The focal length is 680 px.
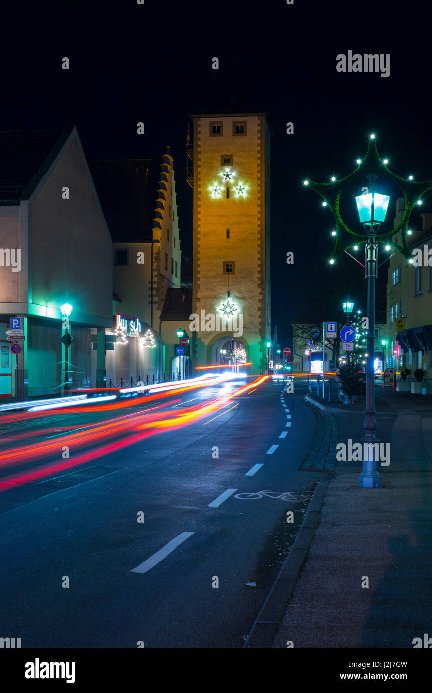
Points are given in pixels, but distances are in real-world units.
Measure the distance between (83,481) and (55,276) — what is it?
2700 cm

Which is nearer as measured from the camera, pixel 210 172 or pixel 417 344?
pixel 417 344

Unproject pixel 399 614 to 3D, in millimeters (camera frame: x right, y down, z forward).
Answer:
(1357, 1980, 5020)

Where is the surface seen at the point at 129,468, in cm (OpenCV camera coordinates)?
(-162, 230, 1280)

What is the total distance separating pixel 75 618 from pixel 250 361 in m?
58.2

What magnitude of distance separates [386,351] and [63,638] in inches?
2250

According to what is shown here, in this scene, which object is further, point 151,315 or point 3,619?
point 151,315

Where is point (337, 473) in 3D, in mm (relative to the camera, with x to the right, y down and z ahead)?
(2169, 2257, 12086)

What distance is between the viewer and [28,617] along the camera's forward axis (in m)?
5.07

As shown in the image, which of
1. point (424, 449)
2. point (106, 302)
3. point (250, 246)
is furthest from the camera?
point (250, 246)

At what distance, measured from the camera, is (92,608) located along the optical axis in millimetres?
5281

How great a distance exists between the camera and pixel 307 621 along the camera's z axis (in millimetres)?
4898

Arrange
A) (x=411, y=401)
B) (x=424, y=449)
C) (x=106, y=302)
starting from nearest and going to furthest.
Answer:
(x=424, y=449) → (x=411, y=401) → (x=106, y=302)

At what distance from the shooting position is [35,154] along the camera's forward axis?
122ft

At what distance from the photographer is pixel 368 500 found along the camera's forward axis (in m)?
9.39

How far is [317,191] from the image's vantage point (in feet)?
42.3

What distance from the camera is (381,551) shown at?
6746 millimetres

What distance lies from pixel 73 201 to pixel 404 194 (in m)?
31.0

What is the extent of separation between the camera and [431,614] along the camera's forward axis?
4980mm

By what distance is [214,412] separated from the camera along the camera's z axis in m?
27.6

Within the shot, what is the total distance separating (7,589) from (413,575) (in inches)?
137

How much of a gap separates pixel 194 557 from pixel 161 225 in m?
57.9

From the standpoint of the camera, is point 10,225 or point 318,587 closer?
point 318,587
